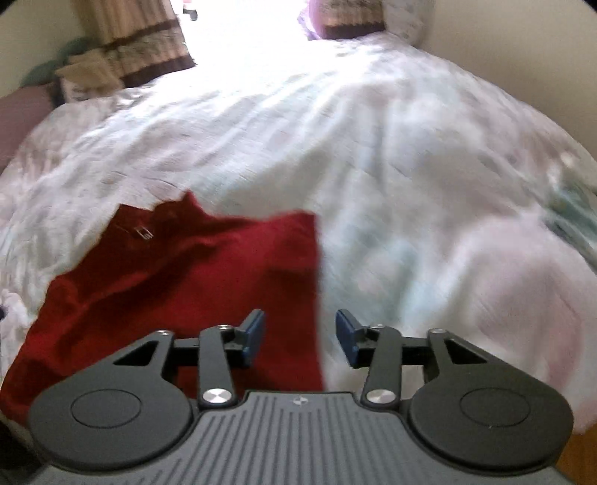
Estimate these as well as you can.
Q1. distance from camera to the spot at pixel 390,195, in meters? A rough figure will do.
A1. Roughly 0.32 meters from the viewpoint.

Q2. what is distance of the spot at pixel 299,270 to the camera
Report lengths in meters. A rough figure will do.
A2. Maybe 0.24 meters.

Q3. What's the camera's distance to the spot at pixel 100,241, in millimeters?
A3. I'd say 336 millimeters.

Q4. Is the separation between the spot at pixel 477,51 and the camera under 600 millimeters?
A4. No.

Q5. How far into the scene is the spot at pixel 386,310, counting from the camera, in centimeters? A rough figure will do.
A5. The camera is 22 centimeters from the spot at pixel 386,310.

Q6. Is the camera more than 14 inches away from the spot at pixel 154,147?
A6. Yes.

